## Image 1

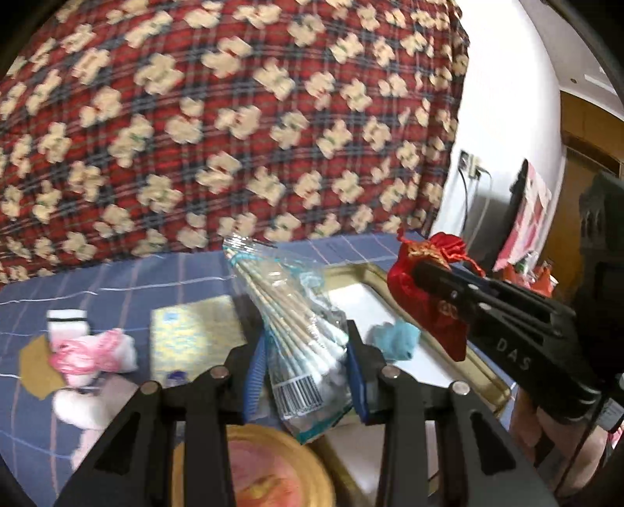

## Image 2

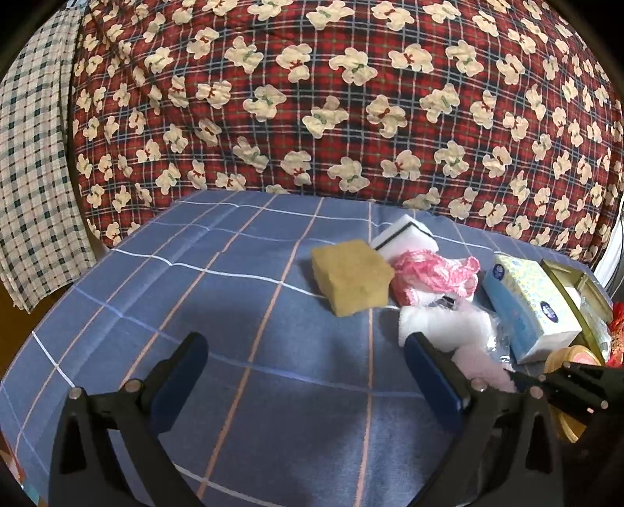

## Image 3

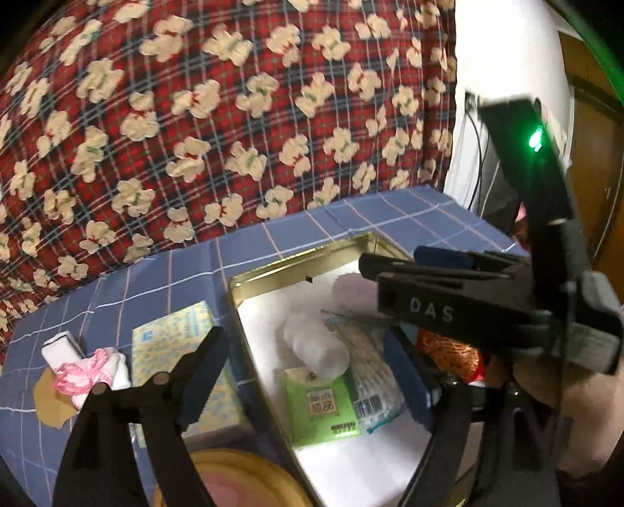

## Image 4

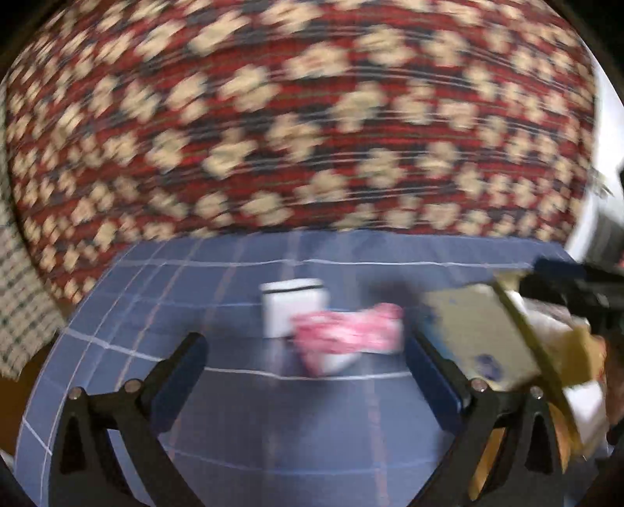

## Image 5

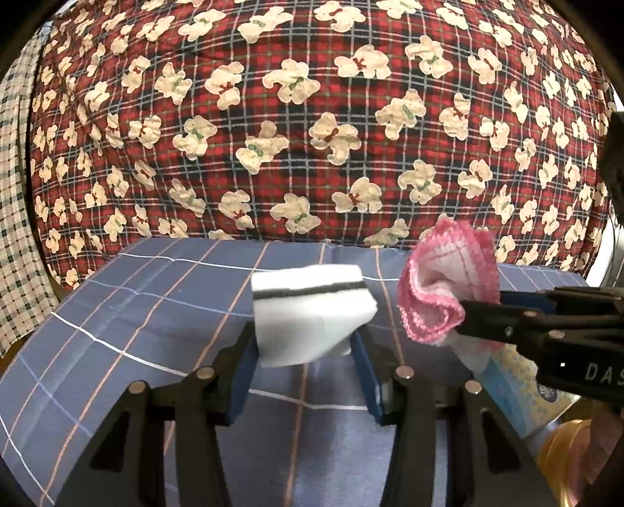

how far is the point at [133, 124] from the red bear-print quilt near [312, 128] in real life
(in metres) The distance is about 0.307 m.
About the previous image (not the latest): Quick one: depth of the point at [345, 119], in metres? Around 0.294 m.
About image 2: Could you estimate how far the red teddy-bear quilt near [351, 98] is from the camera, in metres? Maybe 0.312 m.
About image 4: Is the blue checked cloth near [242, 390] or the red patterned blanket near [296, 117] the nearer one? The nearer one is the blue checked cloth.
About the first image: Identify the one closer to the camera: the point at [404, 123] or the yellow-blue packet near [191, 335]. The closer one is the yellow-blue packet near [191, 335].
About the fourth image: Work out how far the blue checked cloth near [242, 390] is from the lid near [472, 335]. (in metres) Around 0.218 m, point to point.
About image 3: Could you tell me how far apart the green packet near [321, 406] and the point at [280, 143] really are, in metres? Approximately 0.387 m.
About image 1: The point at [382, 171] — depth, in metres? Looks like 0.515 m.
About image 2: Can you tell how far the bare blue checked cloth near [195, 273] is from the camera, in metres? Depth: 0.241 m.
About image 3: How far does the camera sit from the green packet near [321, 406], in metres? Close to 0.156 m.
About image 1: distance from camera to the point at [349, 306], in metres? Roughly 0.334 m from the viewpoint.
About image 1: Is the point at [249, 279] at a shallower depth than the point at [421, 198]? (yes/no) yes
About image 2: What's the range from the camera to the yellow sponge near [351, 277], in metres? The camera is 0.194 m from the yellow sponge near [351, 277].
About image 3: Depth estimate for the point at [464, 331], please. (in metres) I'd say 0.072 m.
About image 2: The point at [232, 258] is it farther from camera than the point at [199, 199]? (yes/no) no
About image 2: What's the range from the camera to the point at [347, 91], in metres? Estimated at 0.306 m.
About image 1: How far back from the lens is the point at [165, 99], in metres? It's roughly 0.249 m from the lens.
